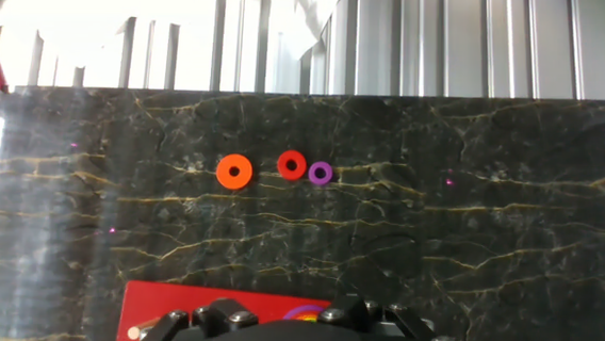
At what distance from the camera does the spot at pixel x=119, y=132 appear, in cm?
~41.5 centimeters
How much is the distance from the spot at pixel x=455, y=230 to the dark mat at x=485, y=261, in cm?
~3.4 centimeters
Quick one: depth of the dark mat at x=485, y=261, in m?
~0.400 meters
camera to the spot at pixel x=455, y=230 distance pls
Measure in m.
~0.404 meters
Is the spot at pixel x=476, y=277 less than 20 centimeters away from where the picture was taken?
no
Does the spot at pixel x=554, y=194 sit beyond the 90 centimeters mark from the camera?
no
